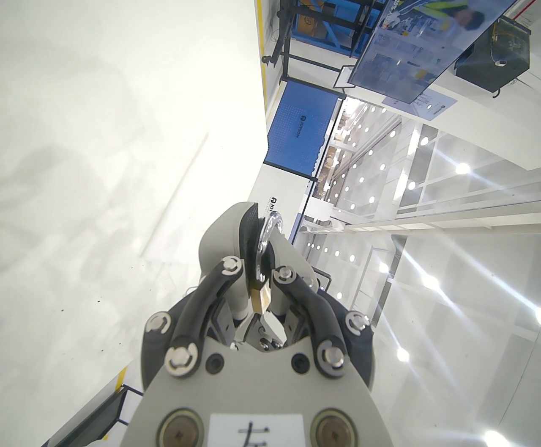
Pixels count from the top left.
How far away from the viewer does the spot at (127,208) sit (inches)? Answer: 7.9 inches.
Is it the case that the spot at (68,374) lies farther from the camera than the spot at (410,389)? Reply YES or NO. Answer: NO.
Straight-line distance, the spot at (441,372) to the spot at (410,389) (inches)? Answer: 32.7 inches.
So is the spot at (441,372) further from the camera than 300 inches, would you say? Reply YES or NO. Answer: NO.
